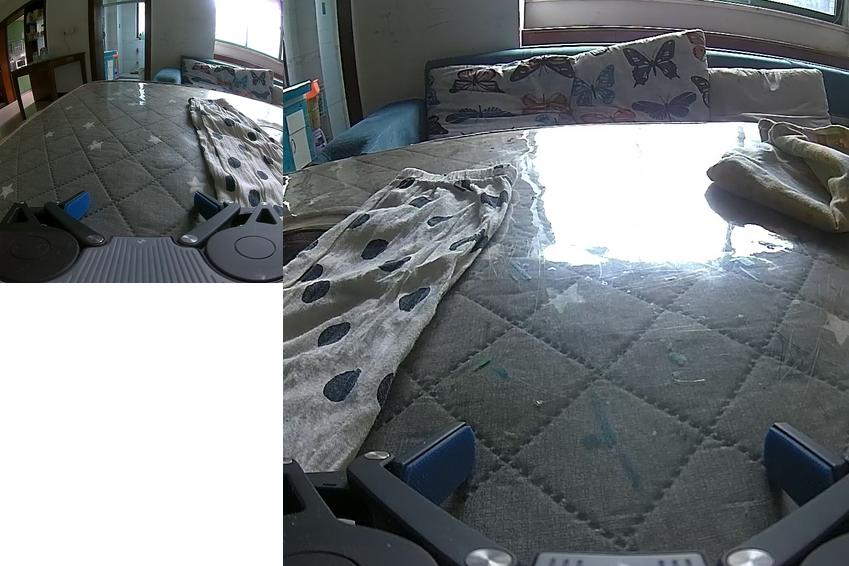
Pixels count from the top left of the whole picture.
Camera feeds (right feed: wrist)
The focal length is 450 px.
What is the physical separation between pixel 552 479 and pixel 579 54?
177.4 centimetres

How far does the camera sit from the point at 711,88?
169.8 cm

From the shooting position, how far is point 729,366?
17.6 cm

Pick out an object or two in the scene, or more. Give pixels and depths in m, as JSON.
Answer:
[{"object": "dotted trousers", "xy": [319, 304], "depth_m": 0.234}, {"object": "folded blanket", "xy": [842, 177], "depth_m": 0.277}]

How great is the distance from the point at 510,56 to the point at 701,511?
191.2cm

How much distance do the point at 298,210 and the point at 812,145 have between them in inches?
18.73

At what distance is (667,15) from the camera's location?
224.7 centimetres

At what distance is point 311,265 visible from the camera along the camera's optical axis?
28.2 cm

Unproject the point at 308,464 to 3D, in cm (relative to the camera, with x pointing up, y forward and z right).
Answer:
(-6.5, 14.0, -10.1)

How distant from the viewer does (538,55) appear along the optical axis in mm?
1715

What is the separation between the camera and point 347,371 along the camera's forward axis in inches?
7.25

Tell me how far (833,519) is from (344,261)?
30.7 cm

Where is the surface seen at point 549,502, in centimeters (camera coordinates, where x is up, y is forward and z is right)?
(-6.9, 13.0, -0.7)

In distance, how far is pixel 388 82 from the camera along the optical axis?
1801 mm

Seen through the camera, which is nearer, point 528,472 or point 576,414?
point 528,472

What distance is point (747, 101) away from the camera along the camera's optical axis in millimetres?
1687

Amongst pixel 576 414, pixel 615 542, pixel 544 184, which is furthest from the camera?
pixel 544 184

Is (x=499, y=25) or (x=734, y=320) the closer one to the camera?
(x=734, y=320)
